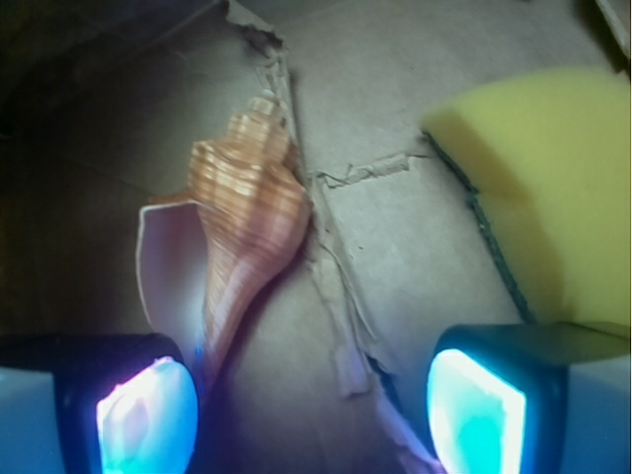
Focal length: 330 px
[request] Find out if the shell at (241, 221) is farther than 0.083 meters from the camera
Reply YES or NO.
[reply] NO.
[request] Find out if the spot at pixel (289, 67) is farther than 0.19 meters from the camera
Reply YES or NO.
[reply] NO.
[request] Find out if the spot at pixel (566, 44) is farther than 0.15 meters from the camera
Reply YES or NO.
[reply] NO.
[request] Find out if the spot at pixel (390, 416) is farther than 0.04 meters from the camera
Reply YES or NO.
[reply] YES.
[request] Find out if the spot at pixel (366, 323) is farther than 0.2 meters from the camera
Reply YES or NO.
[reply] NO.
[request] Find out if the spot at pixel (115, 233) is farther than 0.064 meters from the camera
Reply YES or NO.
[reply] YES.
